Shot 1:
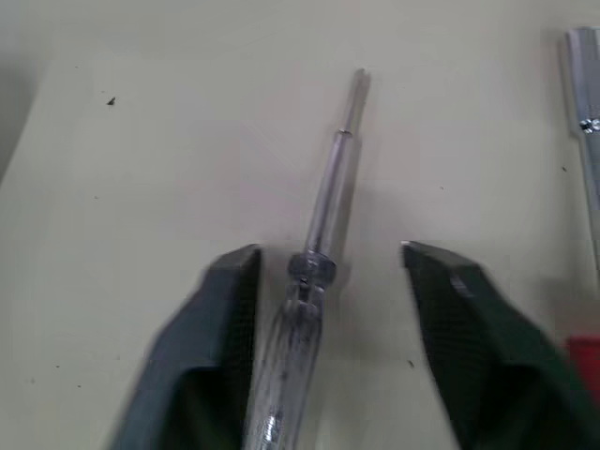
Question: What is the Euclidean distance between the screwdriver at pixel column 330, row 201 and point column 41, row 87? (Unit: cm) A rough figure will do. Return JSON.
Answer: {"value_cm": 10}

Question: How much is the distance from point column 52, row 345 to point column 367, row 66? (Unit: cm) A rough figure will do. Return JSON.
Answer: {"value_cm": 12}

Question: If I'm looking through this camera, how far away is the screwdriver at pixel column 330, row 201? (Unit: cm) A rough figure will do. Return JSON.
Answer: {"value_cm": 11}

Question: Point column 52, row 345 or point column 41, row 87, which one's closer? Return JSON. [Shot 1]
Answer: {"value": "point column 52, row 345"}

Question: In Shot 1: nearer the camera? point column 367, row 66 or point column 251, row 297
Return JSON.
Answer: {"value": "point column 251, row 297"}

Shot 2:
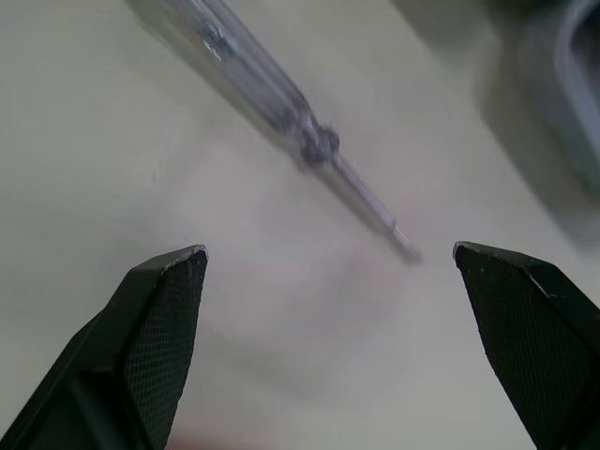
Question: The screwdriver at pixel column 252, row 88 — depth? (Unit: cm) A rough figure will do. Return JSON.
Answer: {"value_cm": 11}

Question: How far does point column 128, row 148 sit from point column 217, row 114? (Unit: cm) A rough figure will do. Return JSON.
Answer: {"value_cm": 3}

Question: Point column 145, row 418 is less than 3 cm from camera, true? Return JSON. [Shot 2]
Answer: {"value": false}

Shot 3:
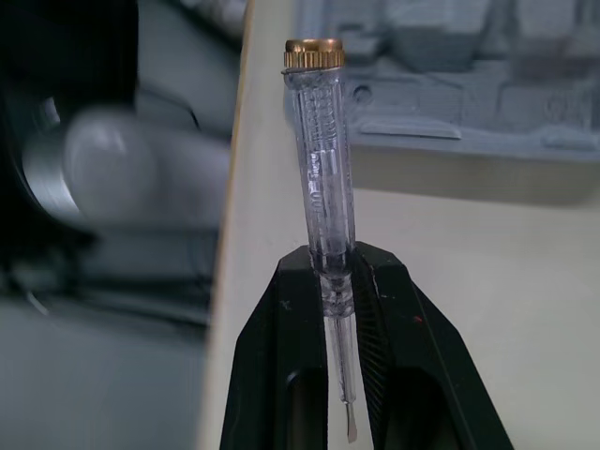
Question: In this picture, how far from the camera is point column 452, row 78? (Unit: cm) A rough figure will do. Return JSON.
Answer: {"value_cm": 14}

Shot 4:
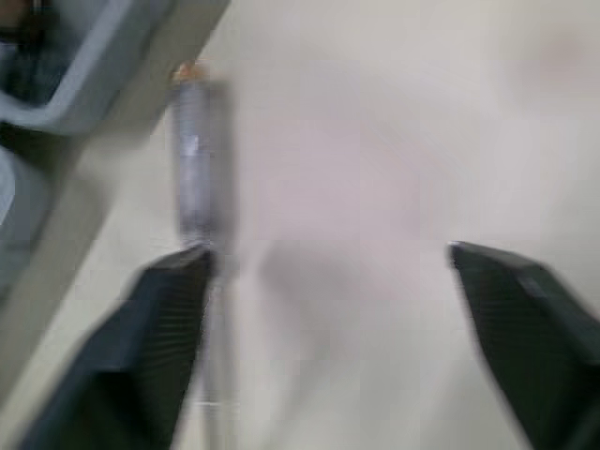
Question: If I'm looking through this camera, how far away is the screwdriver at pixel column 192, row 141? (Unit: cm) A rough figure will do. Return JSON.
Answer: {"value_cm": 13}

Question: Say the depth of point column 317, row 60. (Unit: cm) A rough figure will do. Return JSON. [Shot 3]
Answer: {"value_cm": 8}

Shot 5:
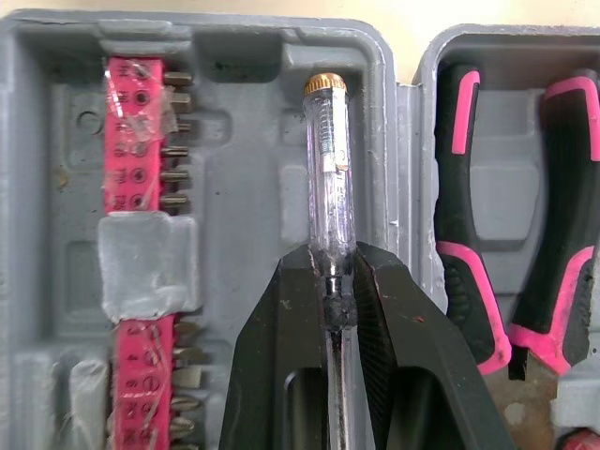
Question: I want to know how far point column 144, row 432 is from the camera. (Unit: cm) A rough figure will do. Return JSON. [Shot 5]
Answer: {"value_cm": 11}

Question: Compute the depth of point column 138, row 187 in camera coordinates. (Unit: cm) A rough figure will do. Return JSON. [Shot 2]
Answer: {"value_cm": 11}

